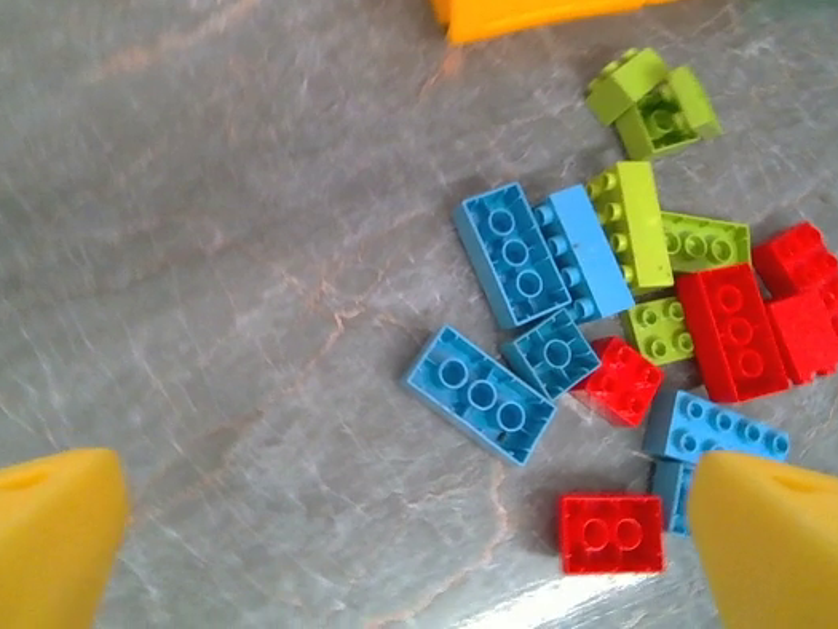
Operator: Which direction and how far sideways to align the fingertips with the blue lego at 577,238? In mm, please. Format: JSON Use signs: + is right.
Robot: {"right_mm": 80}
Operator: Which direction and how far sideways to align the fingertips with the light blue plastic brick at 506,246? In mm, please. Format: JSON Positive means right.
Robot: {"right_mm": 48}
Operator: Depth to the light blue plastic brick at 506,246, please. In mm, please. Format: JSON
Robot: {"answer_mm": 305}
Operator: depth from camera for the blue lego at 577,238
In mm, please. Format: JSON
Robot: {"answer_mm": 296}
